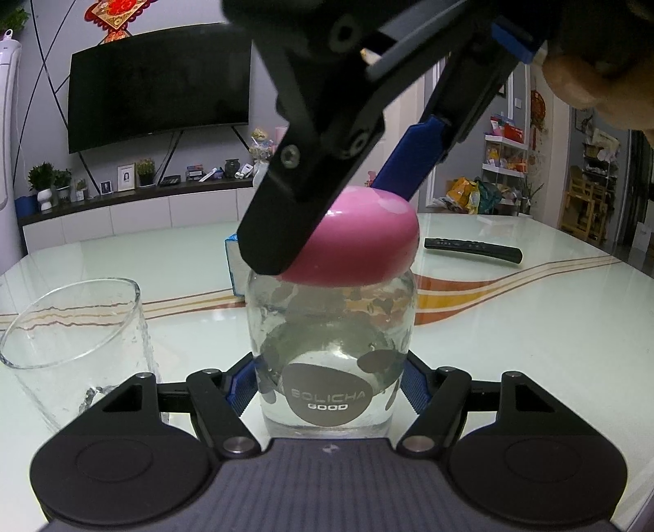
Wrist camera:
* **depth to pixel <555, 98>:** 2.5 meters
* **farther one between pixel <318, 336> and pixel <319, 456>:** pixel <318, 336>
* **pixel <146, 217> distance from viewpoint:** 1.4 meters
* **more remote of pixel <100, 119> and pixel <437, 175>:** pixel <437, 175>
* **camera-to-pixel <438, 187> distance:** 2.6 meters
